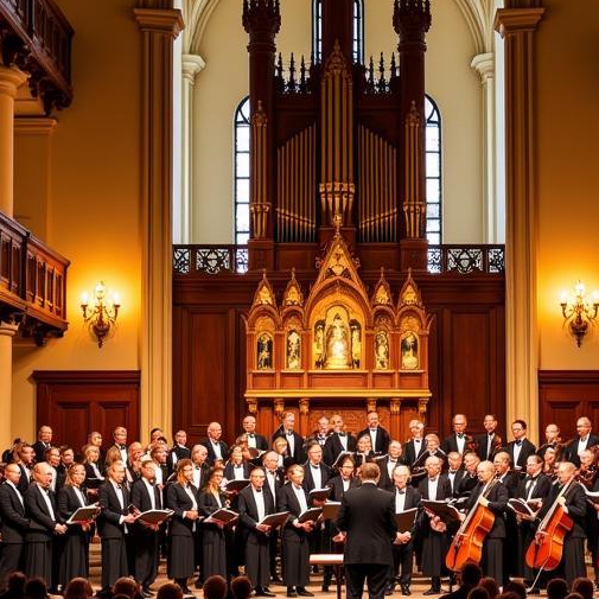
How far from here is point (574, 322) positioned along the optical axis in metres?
21.5

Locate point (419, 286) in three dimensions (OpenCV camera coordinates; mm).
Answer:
(1907, -206, 22433)

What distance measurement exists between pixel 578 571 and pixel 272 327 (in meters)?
7.92

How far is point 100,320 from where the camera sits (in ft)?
71.5

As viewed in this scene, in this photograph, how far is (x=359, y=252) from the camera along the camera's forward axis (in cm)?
2298

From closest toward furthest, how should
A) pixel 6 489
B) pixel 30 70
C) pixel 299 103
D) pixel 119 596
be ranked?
pixel 119 596 → pixel 6 489 → pixel 30 70 → pixel 299 103

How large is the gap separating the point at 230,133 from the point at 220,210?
178 centimetres

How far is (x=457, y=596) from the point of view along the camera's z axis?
9.59 m

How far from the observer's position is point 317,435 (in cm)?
1856

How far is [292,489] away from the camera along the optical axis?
15.9 metres

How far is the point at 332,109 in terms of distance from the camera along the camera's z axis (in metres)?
23.3

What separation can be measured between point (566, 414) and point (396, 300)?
3180 millimetres

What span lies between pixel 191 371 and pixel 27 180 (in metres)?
3.93

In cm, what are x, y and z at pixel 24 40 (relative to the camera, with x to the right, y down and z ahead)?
(-361, -339, 1886)

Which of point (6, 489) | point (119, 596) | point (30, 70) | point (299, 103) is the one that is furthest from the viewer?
point (299, 103)

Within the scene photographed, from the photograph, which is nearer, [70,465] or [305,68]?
[70,465]

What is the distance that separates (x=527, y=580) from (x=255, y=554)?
3.11m

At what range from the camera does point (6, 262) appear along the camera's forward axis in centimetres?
1814

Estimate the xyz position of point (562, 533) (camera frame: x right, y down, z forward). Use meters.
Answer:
(2.72, 2.41, 14.38)

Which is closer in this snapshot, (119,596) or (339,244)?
(119,596)

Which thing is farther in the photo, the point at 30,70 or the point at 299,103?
the point at 299,103

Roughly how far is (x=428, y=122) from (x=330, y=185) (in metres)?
8.45

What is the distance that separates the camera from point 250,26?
23797 mm
